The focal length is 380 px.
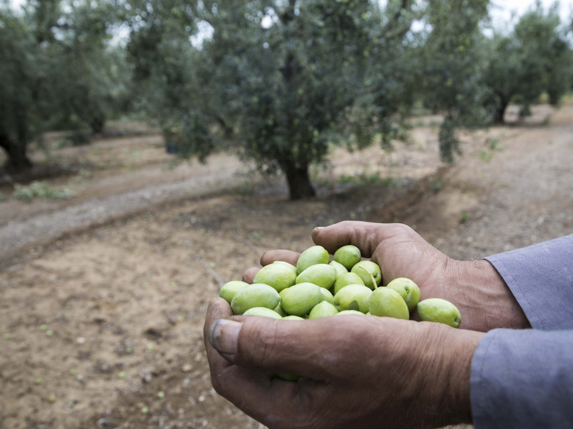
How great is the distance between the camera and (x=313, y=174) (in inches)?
422

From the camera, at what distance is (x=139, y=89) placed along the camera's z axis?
9333 mm

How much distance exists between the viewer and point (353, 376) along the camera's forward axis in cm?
135

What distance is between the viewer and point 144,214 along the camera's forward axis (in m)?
8.68

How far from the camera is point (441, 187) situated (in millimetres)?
9373

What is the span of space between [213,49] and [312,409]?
7010 mm

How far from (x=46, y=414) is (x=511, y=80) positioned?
2493cm

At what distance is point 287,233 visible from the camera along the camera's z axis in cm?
691

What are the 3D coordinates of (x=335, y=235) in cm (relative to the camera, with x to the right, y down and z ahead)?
(31, 13, 238)

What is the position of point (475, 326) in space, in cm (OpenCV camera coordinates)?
(95, 56, 189)

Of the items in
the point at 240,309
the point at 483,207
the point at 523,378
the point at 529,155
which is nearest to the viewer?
the point at 523,378

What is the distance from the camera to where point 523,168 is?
35.5 ft

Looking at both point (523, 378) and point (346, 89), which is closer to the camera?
point (523, 378)

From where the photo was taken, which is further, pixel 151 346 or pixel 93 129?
pixel 93 129

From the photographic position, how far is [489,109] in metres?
10.2

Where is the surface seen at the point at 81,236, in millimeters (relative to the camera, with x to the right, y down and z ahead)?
(-3922, 427, 7566)

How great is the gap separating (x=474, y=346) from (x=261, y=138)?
576cm

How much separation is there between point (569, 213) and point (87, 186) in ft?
42.3

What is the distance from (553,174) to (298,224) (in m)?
7.45

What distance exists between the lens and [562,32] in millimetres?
20337

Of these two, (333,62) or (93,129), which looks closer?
(333,62)

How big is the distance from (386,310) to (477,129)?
27.2 ft

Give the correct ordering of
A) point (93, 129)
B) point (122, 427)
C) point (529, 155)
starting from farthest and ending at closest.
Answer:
point (93, 129) → point (529, 155) → point (122, 427)
